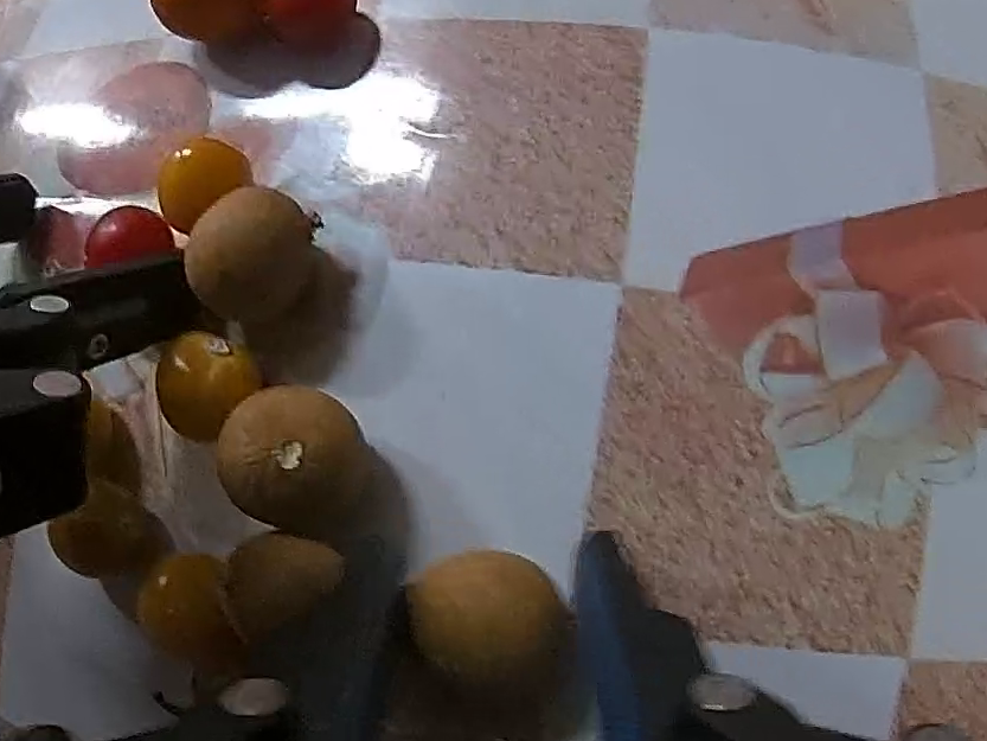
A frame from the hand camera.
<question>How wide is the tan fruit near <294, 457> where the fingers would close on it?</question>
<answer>From the image, the width of the tan fruit near <294, 457> is estimated at 0.026 m.</answer>
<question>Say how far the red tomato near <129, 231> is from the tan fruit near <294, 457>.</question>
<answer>The distance of the red tomato near <129, 231> from the tan fruit near <294, 457> is about 0.067 m.</answer>
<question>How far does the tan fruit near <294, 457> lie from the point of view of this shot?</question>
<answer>In camera coordinates, the tan fruit near <294, 457> has a depth of 0.116 m.</answer>
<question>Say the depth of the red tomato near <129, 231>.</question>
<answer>From the lens, the red tomato near <129, 231> is about 0.140 m away.</answer>
